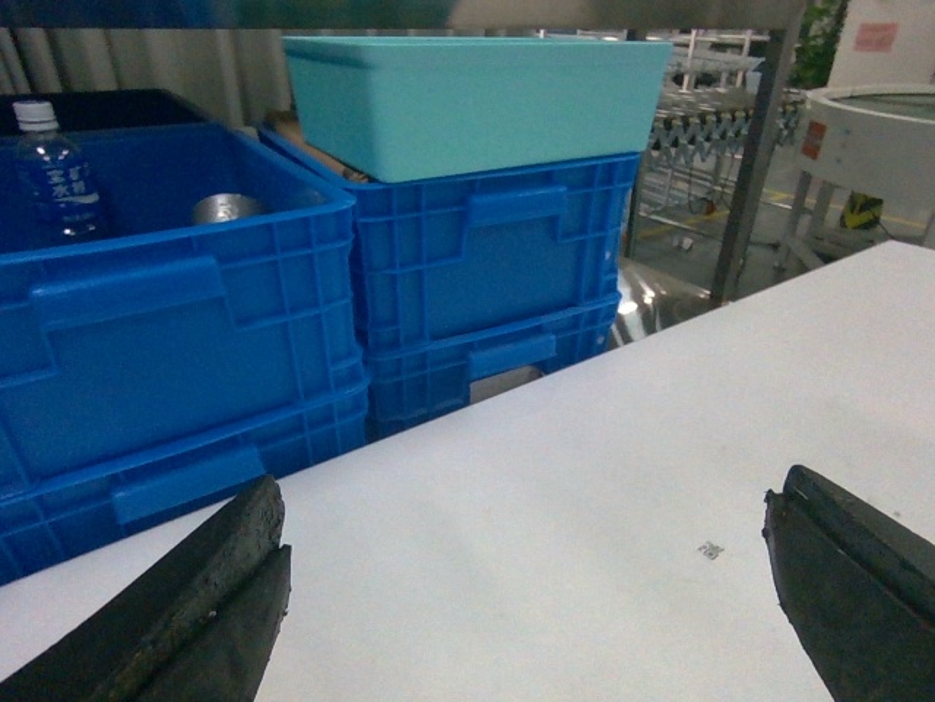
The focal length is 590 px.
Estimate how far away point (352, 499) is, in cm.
45.9
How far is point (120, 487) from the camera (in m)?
0.421
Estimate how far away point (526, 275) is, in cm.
60.3
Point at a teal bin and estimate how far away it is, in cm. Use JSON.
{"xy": [406, 108], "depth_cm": 45.6}
